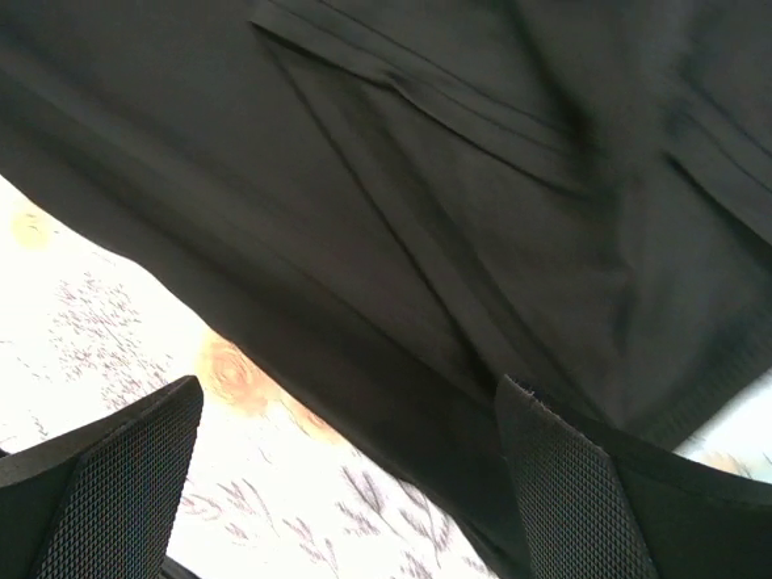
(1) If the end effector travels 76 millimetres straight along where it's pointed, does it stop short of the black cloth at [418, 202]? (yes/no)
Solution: no
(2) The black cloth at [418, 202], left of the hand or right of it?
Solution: right
